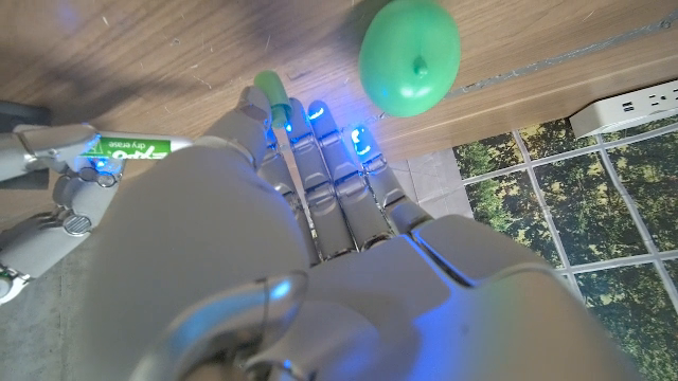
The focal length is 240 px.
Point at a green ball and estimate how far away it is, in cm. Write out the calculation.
Location: (410, 57)
Opposite edges: (359, 58), (460, 58)
Size in pixels = 460 - 359 = 101 px
True size ≈ 6.6 cm
Distance from the camera = focal length * true size / size in pixels = 240 * 6.6 / 101 = 15.7 cm
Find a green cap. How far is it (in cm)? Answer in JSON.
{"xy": [273, 93], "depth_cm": 12.8}
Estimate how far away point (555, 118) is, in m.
0.469
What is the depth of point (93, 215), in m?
0.190
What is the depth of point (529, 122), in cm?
46.7
